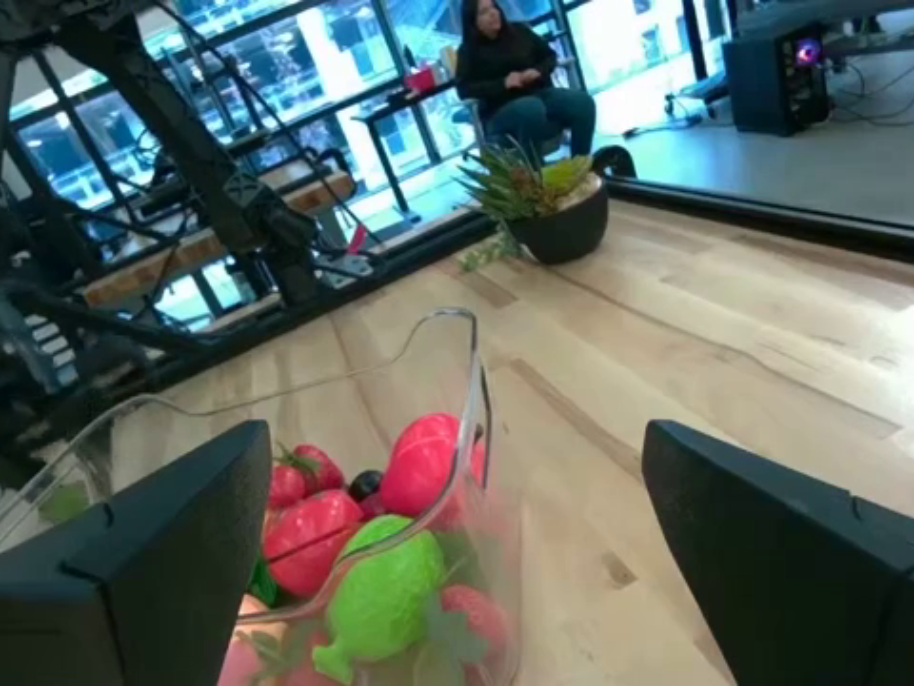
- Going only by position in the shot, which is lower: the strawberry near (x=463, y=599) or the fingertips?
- The strawberry near (x=463, y=599).
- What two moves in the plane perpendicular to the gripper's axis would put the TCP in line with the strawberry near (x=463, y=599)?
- Right: 0.8 centimetres, down: 12.0 centimetres.
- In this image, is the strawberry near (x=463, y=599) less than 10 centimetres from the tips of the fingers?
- No.
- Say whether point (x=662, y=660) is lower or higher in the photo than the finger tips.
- Lower.
